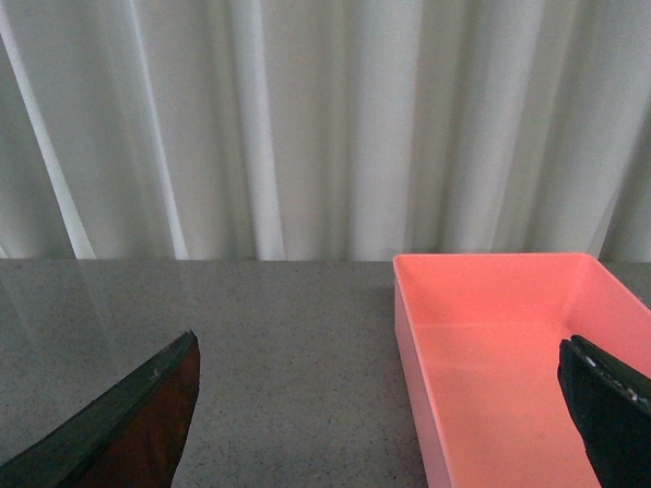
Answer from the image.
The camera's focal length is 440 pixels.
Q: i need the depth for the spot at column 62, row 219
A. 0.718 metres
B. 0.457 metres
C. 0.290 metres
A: A
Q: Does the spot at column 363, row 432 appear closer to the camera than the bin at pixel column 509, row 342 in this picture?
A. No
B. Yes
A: B
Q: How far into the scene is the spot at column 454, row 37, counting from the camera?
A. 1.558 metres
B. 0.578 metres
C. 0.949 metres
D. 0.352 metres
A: B
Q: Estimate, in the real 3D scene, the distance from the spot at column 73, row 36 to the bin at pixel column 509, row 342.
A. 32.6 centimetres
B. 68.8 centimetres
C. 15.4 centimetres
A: B
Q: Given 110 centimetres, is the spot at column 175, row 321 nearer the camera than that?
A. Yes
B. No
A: A
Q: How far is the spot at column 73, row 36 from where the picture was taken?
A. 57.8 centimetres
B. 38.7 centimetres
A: A
